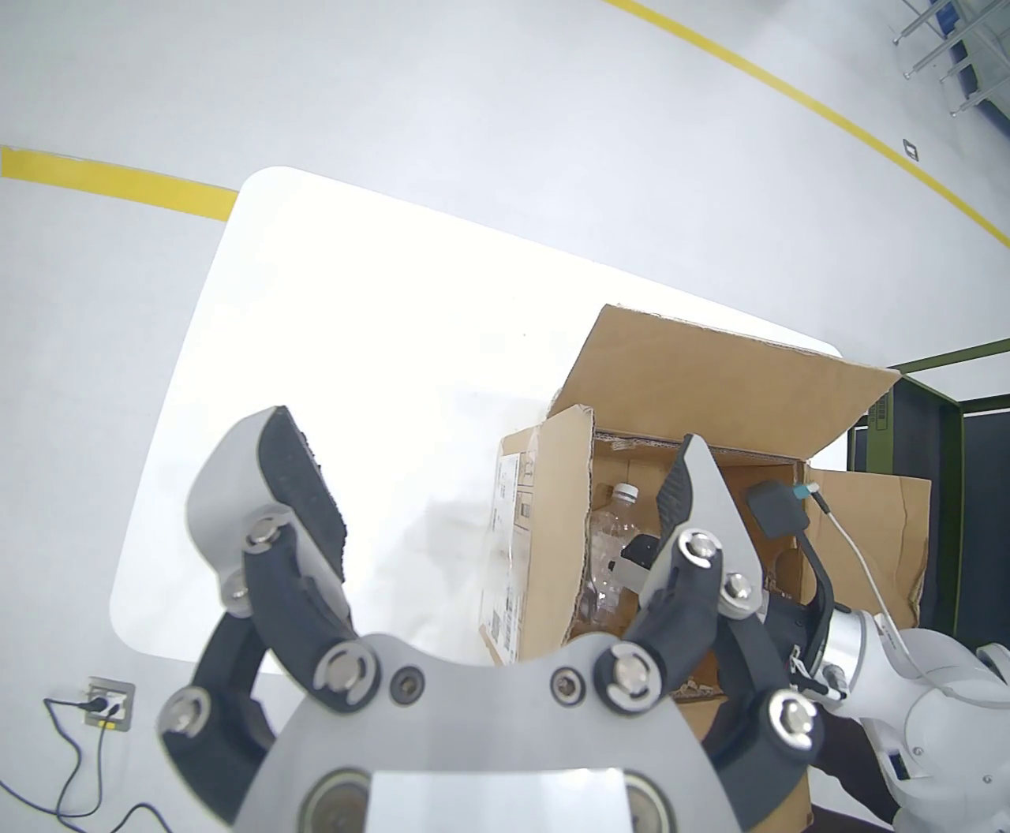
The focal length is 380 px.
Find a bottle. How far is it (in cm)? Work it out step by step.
Pixel: (611, 528)
Edge pixels: (611, 620), (614, 486)
Size in the image = √((614 - 611)² + (620 - 486)²) = 134 px
Actual size ≈ 15.3 cm
Depth = focal length × actual size / size in the image = 380 × 15.3 / 134 = 43.4 cm
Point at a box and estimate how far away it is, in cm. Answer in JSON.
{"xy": [647, 380], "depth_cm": 29.6}
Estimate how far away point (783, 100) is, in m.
1.68
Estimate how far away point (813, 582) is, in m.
0.38
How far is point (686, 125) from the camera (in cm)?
148.5
